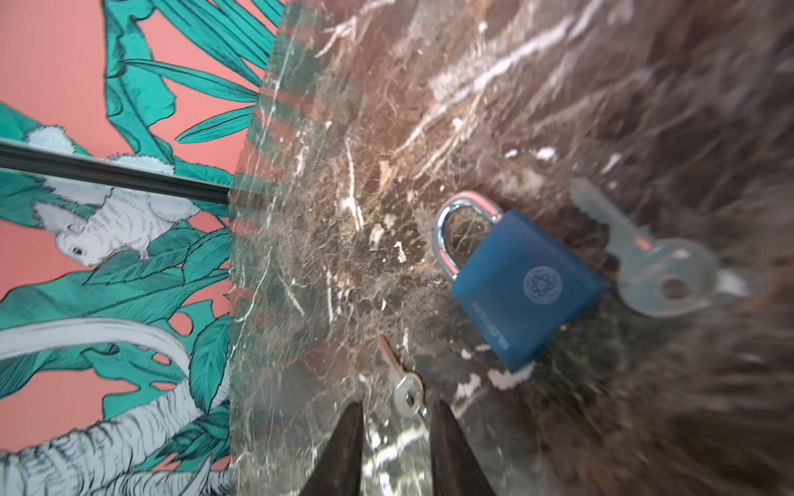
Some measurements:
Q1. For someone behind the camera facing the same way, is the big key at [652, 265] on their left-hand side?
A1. No

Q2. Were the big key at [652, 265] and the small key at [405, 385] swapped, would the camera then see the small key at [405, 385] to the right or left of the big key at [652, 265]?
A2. Right

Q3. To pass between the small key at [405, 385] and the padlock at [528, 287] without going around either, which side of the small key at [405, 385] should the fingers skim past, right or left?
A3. Right

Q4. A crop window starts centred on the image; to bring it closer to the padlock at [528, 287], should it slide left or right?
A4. Right

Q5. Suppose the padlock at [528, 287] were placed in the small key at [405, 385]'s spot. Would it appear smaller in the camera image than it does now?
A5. Yes

